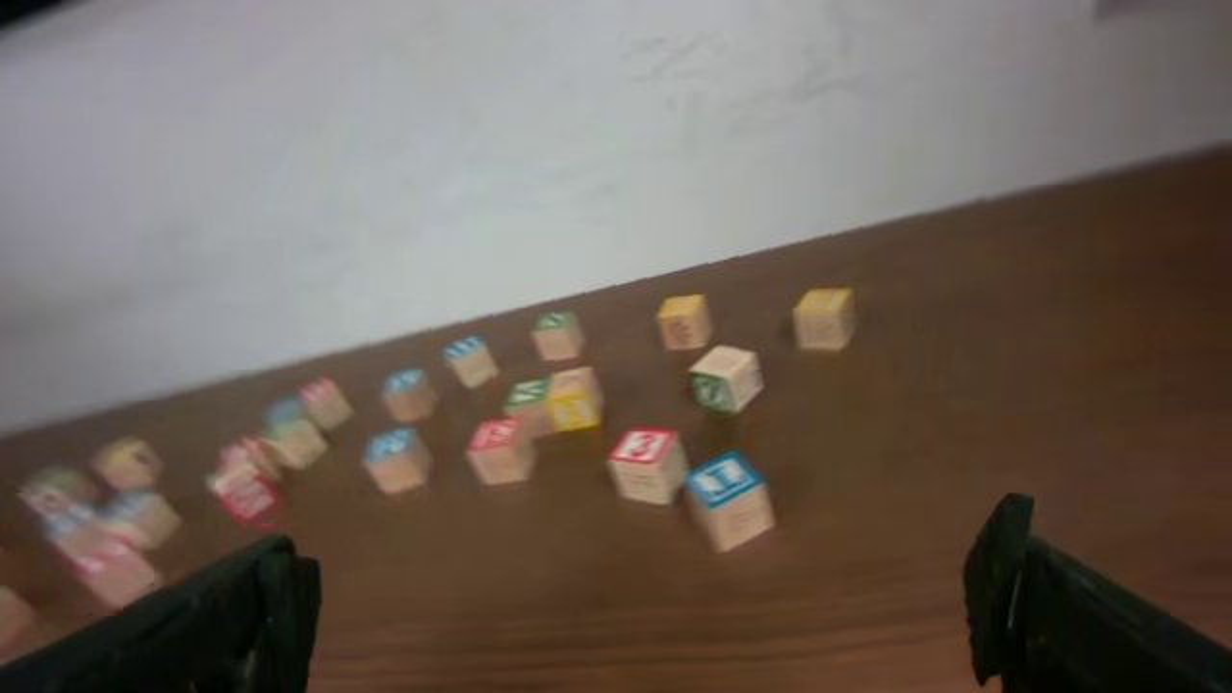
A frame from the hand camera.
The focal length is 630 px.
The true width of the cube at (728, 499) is 3.8 cm.
